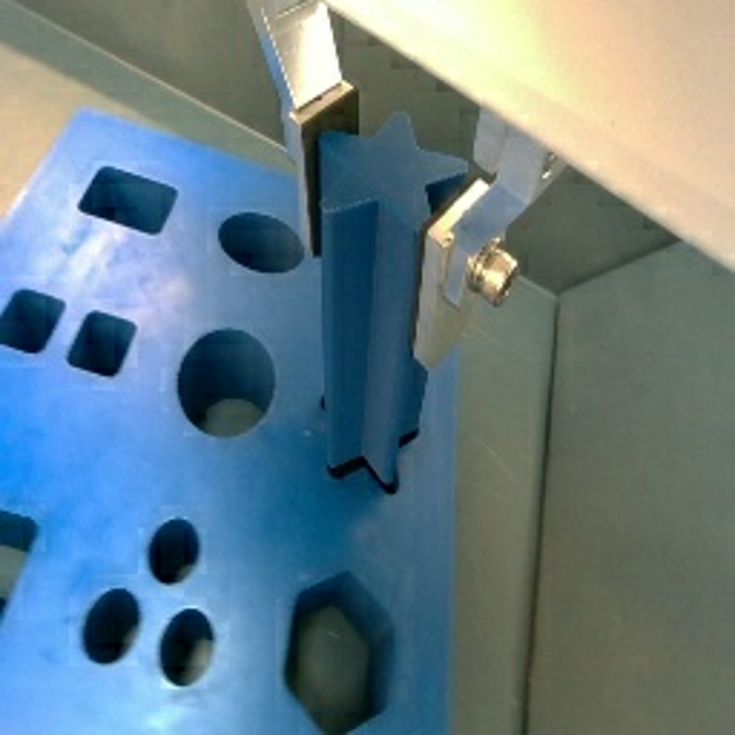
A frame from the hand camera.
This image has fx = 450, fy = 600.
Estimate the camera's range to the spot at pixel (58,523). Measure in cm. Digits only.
16.3
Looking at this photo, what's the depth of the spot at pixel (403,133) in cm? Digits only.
13.2
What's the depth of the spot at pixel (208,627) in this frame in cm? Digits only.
16.6
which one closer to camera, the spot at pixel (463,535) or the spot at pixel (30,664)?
spot at pixel (30,664)
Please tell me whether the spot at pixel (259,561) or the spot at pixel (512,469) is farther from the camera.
spot at pixel (512,469)
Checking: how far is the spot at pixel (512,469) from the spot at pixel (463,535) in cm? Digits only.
4.9
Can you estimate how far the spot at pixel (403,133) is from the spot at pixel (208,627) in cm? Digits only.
14.7
